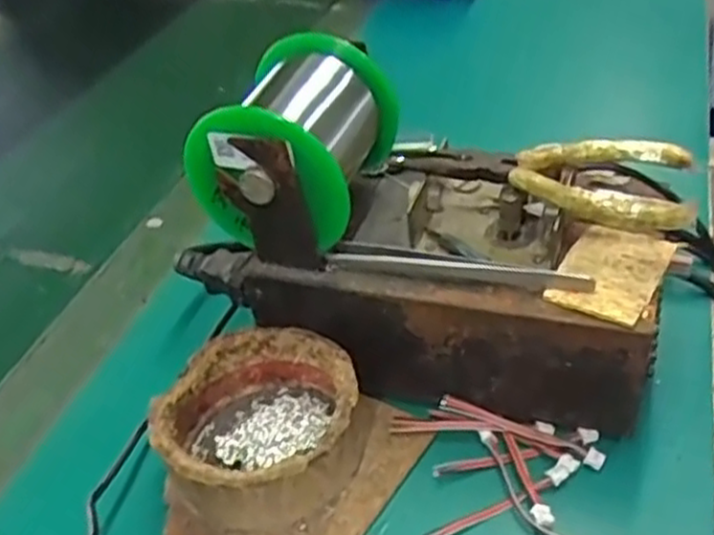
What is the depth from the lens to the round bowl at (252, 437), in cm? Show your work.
Opposite edges: (150, 407), (355, 407)
Real span parallel to the image plane ≈ 8.9 cm
Span in the image = 355 - 150 = 205 px
Focal length ≈ 770 px
Depth = focal length × real span / span in the image = 770 × 8.9 / 205 = 33.4 cm
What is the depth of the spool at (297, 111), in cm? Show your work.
Opposite edges: (220, 227), (380, 69)
Real span parallel to the image plane ≈ 10.0 cm
Span in the image = √((380 - 220)² + (227 - 69)²) = 225 px
Depth = focal length × real span / span in the image = 770 × 10.0 / 225 = 34.2 cm
